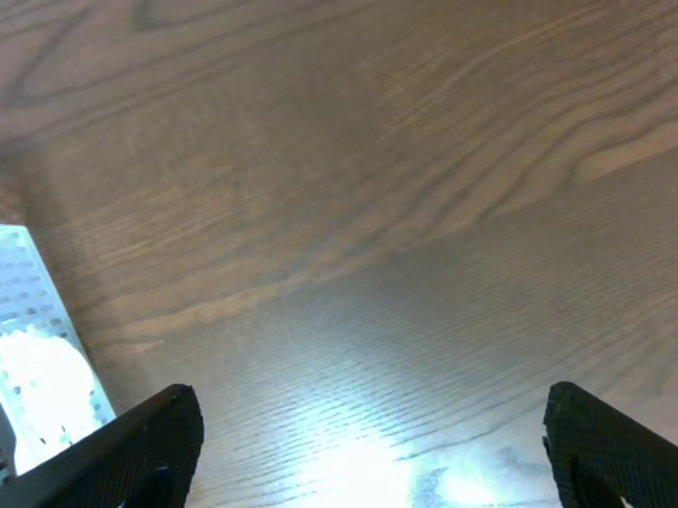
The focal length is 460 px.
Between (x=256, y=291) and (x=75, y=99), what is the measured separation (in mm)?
227

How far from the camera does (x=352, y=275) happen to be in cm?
37.6

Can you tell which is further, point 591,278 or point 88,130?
point 88,130

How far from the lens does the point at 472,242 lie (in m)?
0.359

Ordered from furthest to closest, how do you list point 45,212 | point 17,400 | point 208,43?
point 45,212
point 208,43
point 17,400

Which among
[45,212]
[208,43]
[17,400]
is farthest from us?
[45,212]

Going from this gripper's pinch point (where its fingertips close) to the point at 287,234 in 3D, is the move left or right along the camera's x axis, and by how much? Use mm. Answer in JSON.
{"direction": "left", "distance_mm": 47}

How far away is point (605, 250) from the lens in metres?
0.344

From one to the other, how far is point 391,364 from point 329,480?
0.116 metres

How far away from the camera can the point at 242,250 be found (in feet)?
1.277

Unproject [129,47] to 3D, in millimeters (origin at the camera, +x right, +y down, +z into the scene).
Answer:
(-176, -174, 392)

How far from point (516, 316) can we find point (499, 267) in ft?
0.138

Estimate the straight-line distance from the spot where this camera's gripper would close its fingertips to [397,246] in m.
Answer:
0.280

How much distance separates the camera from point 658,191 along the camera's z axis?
0.335 meters

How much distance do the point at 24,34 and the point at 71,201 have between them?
0.485ft

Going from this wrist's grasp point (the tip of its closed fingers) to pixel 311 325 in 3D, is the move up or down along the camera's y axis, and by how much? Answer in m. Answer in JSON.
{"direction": "down", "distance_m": 0.025}

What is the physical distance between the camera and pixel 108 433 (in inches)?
2.83

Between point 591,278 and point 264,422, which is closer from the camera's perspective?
point 591,278

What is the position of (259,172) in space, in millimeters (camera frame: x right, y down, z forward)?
(-65, -67, 382)

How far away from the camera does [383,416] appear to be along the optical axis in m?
0.380

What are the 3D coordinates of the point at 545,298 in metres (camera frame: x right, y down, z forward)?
(0.164, 0.035, 0.353)

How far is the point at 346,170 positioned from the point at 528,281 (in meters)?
0.170

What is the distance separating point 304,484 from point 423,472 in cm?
10.2

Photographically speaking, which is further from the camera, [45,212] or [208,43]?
[45,212]

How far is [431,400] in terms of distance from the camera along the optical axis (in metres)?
0.373

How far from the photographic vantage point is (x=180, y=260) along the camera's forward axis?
0.398 m

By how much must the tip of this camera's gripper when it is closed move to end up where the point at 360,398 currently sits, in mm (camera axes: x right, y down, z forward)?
(14, 86, 287)
